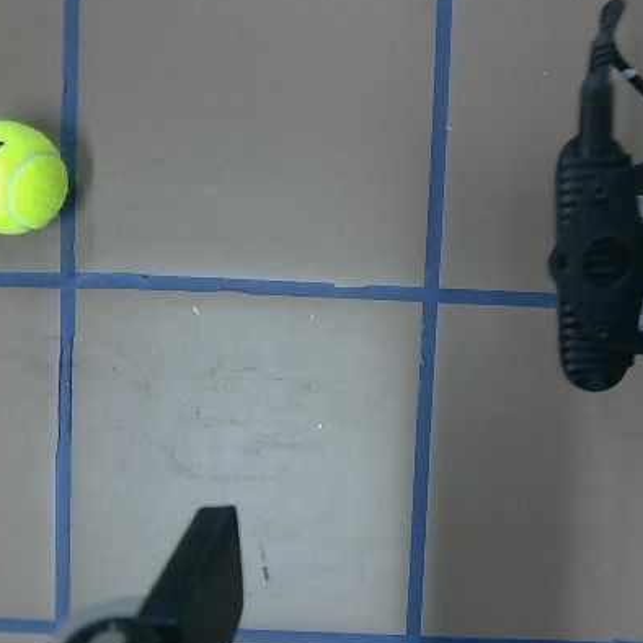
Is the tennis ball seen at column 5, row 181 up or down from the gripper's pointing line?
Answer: Go up.
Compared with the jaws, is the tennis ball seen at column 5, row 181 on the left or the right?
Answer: Left, judging by the image.
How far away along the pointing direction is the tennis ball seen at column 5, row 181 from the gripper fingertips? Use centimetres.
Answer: 29.5 cm.
